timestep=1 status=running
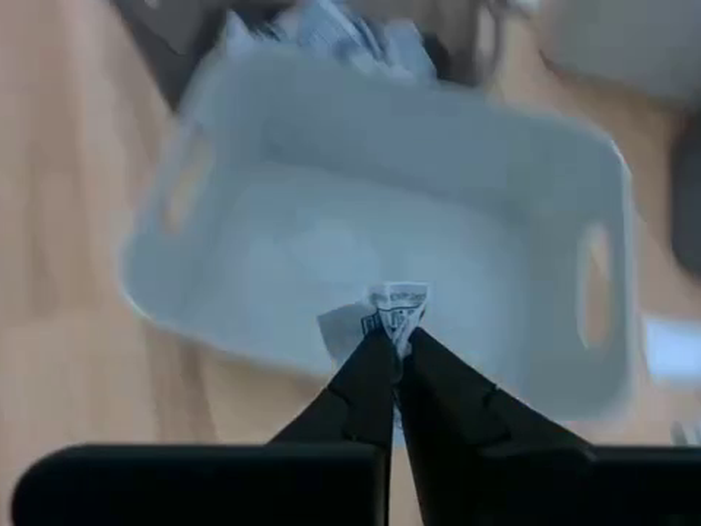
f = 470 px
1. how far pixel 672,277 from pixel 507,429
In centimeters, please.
~28.8 cm
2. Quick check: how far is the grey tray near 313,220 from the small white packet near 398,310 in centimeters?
~17.6 cm
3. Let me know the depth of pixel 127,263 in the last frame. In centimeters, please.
~17.0 cm
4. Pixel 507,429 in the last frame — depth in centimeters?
~6.2 cm
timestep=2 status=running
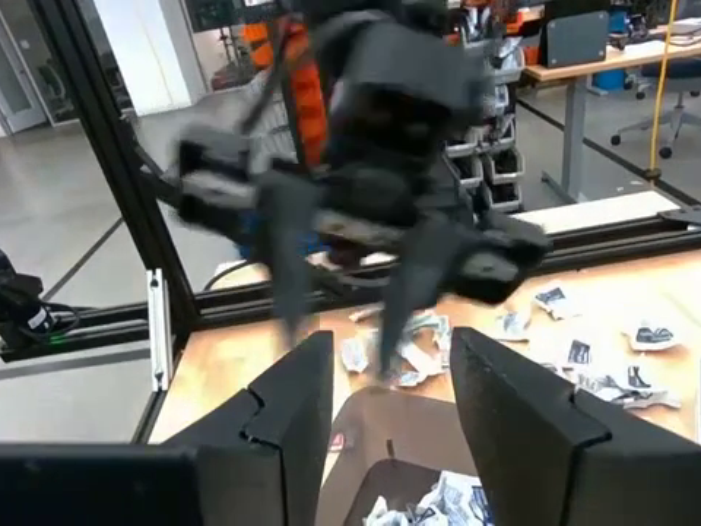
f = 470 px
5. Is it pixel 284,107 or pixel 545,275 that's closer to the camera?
pixel 545,275
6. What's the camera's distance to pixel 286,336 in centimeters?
~18.4 cm
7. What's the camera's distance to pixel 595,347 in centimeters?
~50.4 cm
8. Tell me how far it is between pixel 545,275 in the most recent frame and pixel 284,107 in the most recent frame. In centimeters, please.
~219.9 cm
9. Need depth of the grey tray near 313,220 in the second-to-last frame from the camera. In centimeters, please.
~27.6 cm
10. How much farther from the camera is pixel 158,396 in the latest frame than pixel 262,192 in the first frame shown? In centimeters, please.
28.1 cm
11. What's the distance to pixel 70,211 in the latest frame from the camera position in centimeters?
~368.8 cm
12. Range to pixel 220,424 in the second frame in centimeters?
~6.3 cm
